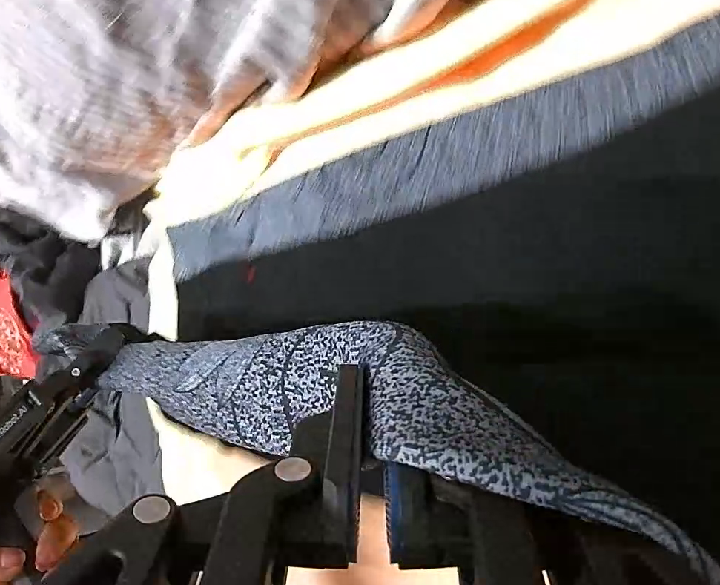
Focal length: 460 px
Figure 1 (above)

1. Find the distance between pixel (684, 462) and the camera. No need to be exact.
I'd say 128 mm.
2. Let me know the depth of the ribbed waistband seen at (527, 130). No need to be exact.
180 mm.
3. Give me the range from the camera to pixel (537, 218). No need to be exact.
It's 173 mm away.
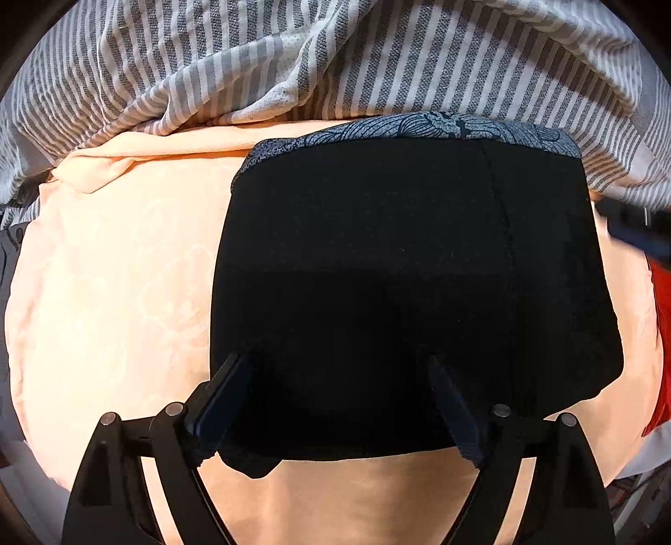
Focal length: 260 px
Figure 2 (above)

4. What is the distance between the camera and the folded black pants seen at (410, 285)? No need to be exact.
It's roughly 107 mm from the lens.
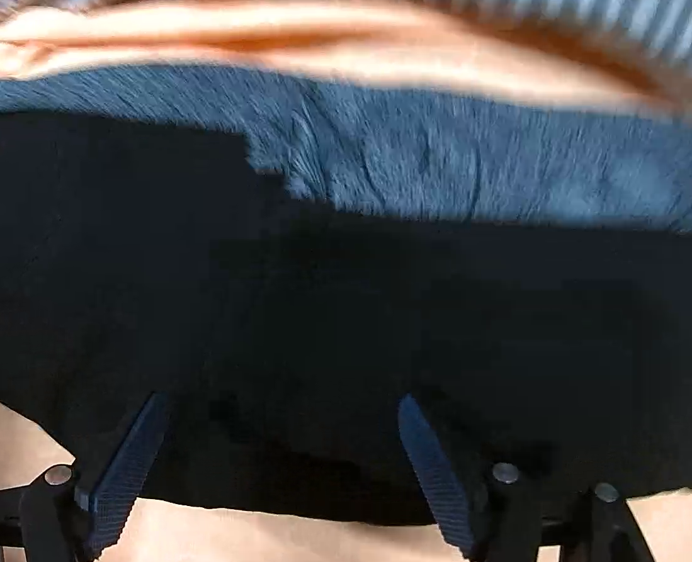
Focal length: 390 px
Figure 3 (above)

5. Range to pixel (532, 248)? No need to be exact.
162 mm or so.
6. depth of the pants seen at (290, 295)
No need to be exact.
Somewhere near 165 mm.
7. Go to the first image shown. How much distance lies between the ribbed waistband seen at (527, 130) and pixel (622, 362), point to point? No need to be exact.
approx 103 mm
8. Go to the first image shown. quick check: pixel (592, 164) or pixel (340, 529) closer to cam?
Pixel (340, 529), by the look of it.
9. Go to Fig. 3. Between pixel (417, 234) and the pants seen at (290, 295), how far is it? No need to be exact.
That's roughly 60 mm.
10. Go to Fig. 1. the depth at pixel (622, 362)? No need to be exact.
Roughly 147 mm.
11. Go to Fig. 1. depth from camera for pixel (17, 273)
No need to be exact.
619 mm, roughly.
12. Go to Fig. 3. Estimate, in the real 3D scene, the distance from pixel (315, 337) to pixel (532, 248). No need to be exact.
I'd say 104 mm.
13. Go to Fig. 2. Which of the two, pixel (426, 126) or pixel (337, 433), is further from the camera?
Pixel (426, 126) is further.
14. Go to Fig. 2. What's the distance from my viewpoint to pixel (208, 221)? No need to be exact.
Roughly 177 mm.
